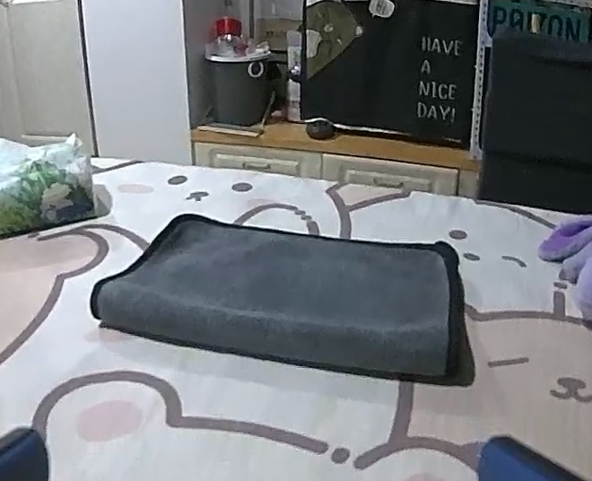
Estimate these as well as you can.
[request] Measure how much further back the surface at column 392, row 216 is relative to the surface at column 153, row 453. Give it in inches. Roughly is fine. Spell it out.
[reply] Twelve inches.
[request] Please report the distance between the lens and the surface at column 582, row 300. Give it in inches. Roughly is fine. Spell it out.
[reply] Twenty-one inches.
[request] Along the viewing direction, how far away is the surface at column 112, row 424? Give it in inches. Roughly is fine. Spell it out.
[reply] Eighteen inches.
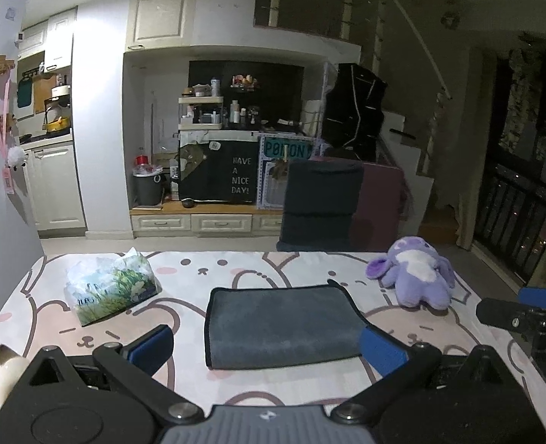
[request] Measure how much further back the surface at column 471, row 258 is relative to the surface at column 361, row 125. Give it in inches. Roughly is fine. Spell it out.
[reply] Sixteen inches.
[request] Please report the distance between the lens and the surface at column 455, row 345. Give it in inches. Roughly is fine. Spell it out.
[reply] Eighteen inches.
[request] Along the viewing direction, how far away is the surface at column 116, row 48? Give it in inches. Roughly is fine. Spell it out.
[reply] Sixty inches.
